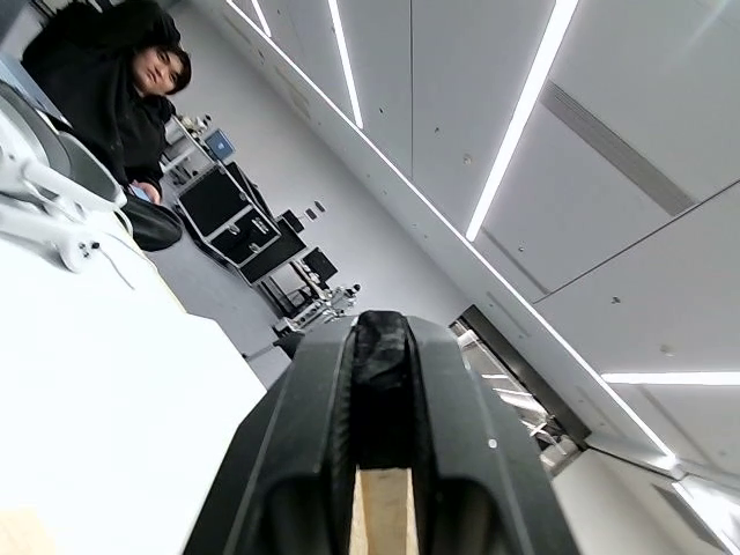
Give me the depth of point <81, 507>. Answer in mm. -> ~271 mm
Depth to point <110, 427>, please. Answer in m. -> ~0.350 m
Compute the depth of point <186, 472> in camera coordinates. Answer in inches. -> ~15.6 in
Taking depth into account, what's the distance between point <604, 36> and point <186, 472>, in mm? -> ~2294 mm
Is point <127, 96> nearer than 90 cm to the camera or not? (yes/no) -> No
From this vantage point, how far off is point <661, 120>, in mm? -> ~1696 mm
